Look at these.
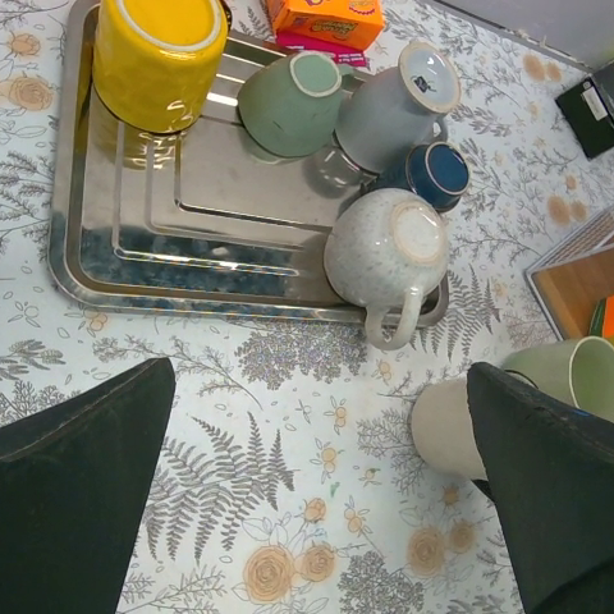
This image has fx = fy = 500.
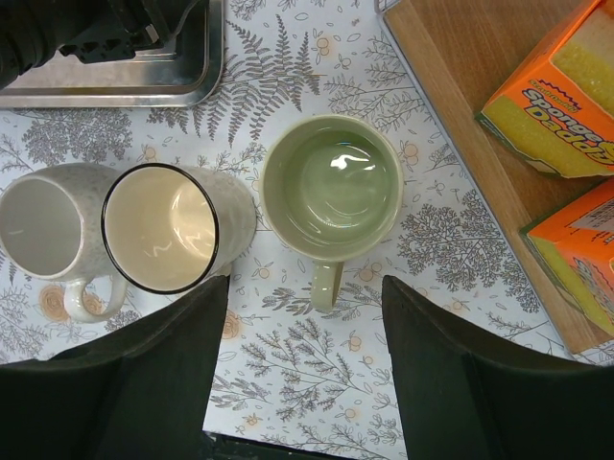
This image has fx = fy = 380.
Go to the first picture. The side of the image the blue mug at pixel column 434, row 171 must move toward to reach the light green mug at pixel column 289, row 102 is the left.
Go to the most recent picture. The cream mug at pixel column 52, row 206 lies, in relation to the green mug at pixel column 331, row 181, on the left side of it in the image.
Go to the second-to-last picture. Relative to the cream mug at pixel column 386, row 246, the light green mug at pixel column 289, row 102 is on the left in the image.
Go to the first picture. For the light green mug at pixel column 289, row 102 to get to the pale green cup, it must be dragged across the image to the right.
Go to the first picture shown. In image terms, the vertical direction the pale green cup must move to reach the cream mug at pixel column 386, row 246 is up.
